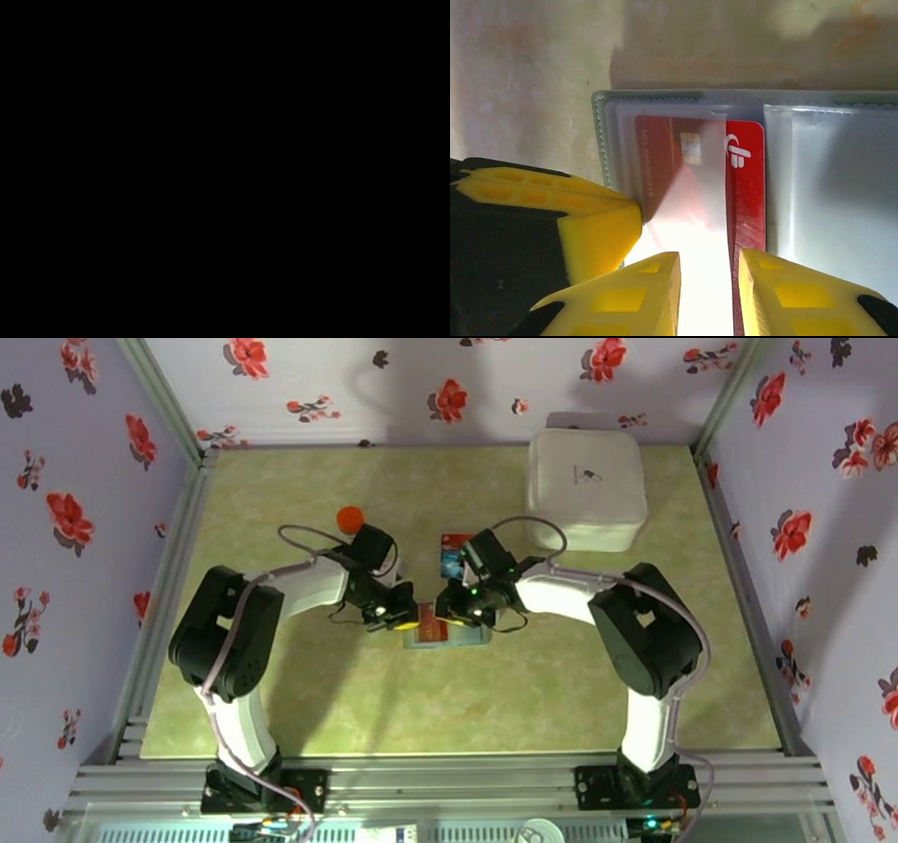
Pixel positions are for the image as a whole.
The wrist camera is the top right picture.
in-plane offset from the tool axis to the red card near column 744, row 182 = right by 0.011 m and up by 0.018 m
